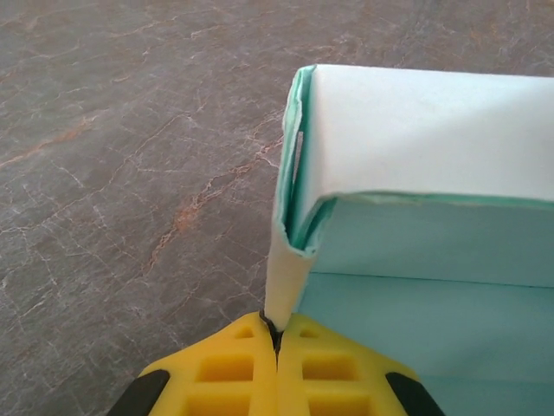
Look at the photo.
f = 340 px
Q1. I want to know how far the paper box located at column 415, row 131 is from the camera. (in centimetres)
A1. 6.6

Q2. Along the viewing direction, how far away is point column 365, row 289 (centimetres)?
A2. 14.9

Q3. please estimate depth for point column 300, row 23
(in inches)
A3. 13.3

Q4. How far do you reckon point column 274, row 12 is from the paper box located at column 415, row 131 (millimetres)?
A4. 341

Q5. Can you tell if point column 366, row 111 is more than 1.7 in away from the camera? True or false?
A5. true

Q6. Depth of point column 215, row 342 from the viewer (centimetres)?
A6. 7.5

